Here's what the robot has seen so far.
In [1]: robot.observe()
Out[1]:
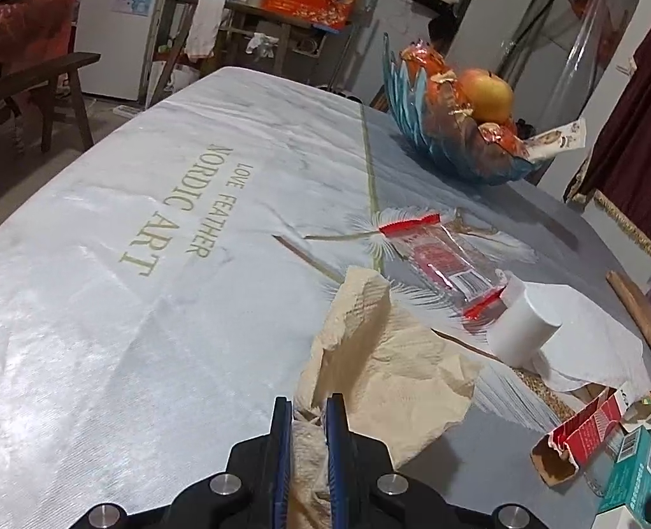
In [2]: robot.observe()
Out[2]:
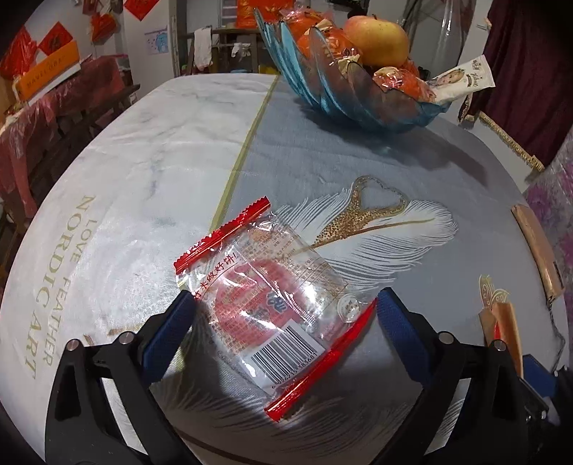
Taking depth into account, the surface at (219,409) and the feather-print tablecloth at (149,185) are 17.9 cm apart.
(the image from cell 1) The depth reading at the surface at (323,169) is 37.3 cm.
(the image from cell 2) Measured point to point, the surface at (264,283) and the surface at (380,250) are 8.6 cm apart.
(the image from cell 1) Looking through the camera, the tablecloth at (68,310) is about 16.0 cm away.
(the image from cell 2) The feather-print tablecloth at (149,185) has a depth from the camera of 16.6 cm.
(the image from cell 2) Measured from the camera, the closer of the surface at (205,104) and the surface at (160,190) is the surface at (160,190).
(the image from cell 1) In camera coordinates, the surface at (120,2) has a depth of 162.9 cm.
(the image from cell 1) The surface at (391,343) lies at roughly 15.3 cm from the camera.
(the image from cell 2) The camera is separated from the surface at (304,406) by 9.1 cm.
